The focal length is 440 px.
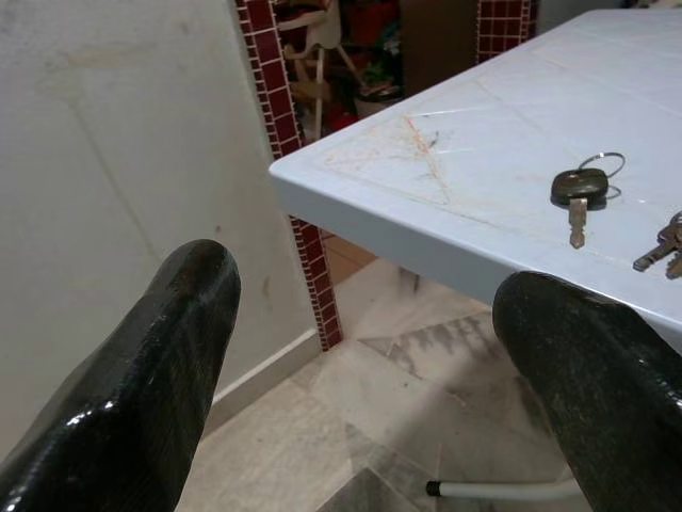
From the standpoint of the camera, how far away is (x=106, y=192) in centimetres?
70.6

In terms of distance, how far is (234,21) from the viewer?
0.734 m

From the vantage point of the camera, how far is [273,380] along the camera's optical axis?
106.4cm

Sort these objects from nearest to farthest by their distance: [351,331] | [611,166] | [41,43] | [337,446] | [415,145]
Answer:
[611,166] → [415,145] → [41,43] → [337,446] → [351,331]

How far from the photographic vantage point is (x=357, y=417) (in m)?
0.975

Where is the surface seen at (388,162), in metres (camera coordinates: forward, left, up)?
(0.392, -0.041, 0.085)

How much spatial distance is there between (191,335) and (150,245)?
2.550 ft

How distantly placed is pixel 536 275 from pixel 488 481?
87.8 centimetres

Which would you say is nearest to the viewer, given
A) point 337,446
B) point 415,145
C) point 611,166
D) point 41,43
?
point 611,166

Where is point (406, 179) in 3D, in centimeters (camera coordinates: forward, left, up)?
(35.9, -5.3, 6.4)

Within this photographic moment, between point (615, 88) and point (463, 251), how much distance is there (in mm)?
342

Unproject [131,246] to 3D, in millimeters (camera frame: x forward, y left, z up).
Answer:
(757, 372, 17)

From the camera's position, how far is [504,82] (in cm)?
53.6

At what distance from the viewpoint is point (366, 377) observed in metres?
1.063

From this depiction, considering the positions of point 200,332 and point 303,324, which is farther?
point 303,324

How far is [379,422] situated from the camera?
0.957 metres

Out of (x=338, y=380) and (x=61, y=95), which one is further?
(x=338, y=380)

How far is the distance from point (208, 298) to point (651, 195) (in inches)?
12.34

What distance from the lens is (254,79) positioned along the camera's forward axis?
0.783 m

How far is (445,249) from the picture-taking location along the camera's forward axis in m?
0.287

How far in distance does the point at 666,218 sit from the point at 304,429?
0.870 m

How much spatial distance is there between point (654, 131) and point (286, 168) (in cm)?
32.6

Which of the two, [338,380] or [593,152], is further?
[338,380]
